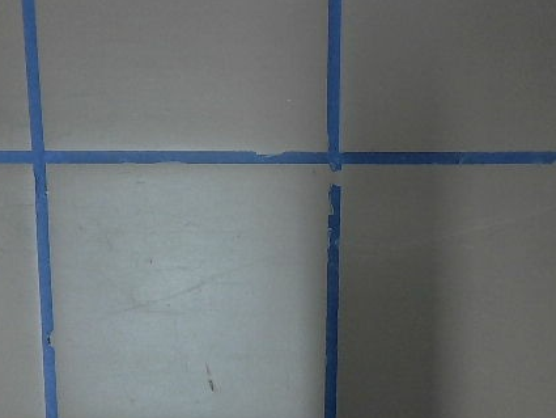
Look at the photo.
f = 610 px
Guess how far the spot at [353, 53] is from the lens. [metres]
0.486 m.
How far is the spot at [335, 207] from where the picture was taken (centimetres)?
50.0 cm.
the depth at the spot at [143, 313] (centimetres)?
51.1 cm.
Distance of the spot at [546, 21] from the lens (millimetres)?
483 mm.
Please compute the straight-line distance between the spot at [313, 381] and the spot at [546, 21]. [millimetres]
349 mm.
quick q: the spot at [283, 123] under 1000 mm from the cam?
Yes.
